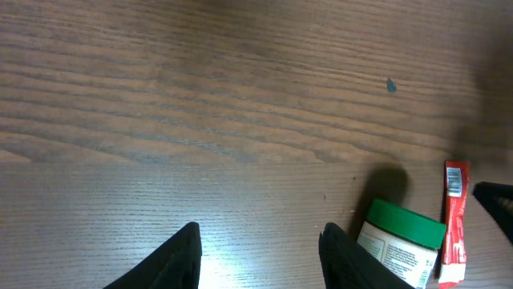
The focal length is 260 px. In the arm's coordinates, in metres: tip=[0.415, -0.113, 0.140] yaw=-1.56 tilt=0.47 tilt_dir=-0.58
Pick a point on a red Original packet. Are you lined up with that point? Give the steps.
Red Original packet: at (457, 168)
Spot straight below the gripper: (212, 170)
Offset right in the picture ≈ 0.286 m
Offset up in the picture ≈ -0.007 m
Picture right, in the arm's axes = (cos(yaw), sin(yaw)) = (cos(-1.56), sin(-1.56)) = (0.011, -1.000)
Picture up, in the arm's axes = (-sin(yaw), cos(yaw)) = (1.000, 0.011)
Move = offset right · picture right + offset up · picture up = 0.286 · (0.011, -1.000) + (-0.007) · (1.000, 0.011) = (-0.004, -0.286) m
Target = tip + move = (0.415, -0.113) + (-0.004, -0.286) = (0.411, -0.399) m
Length of the move = √((-0.004)² + (-0.286)²) = 0.286 m
Lined up (within 0.02 m)? 0.286 ≥ 0.02, so no
